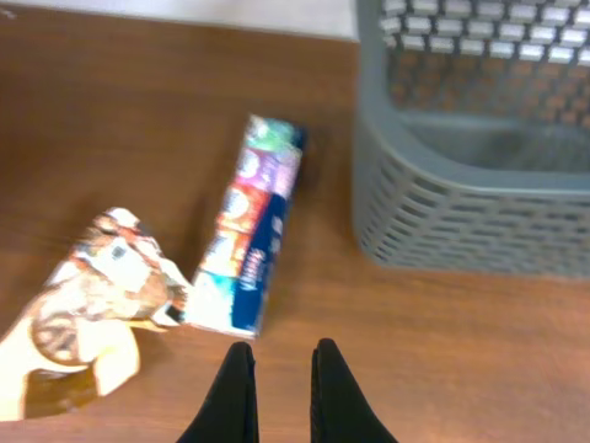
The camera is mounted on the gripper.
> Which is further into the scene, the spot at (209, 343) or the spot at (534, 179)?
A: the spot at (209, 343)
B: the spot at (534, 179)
A
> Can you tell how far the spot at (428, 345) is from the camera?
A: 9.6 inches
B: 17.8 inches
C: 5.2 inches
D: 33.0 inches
B
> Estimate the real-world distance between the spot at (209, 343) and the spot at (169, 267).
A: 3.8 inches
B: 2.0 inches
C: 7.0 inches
A
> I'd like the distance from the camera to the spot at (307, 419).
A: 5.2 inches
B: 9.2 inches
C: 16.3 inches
C
